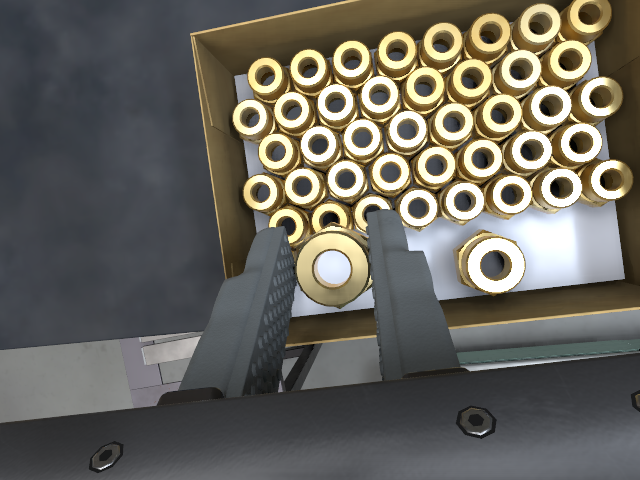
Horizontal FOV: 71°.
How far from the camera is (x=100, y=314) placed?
0.884 ft

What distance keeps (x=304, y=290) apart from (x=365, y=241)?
28mm

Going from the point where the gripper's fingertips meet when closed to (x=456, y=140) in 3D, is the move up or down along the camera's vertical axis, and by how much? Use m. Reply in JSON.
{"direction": "up", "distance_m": 0.045}

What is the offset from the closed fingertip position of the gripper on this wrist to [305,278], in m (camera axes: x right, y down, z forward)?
(-0.008, 0.011, -0.006)

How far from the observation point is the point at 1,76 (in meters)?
0.273

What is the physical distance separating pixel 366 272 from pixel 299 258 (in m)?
0.022

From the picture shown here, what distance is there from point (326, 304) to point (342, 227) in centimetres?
2.8

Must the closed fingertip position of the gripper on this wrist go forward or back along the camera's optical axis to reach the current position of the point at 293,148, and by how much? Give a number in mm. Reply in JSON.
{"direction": "forward", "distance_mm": 53}

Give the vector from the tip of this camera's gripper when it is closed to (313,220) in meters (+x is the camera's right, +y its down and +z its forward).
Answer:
(-0.007, -0.010, 0.053)

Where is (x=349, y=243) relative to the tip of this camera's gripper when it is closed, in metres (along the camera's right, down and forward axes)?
(0.006, 0.000, -0.008)

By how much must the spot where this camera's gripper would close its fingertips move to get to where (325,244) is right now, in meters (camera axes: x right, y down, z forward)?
(-0.002, 0.000, -0.007)

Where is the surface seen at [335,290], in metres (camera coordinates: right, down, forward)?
(0.005, 0.016, 0.146)

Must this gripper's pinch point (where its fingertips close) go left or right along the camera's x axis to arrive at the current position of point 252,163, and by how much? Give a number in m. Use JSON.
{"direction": "left", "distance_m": 0.038}

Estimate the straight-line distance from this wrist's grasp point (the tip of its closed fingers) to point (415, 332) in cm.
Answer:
6.7

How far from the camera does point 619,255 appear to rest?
0.683ft

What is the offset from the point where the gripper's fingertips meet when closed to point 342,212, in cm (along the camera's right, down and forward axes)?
(0.7, -1.4, 5.1)

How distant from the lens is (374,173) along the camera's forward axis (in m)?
0.201

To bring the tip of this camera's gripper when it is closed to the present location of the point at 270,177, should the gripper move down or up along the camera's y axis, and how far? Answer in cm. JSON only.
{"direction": "up", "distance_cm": 3.1}

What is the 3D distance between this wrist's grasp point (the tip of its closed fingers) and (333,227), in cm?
0.7

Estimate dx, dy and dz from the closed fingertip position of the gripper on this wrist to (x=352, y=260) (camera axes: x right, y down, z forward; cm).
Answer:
(0.7, 0.5, -0.8)
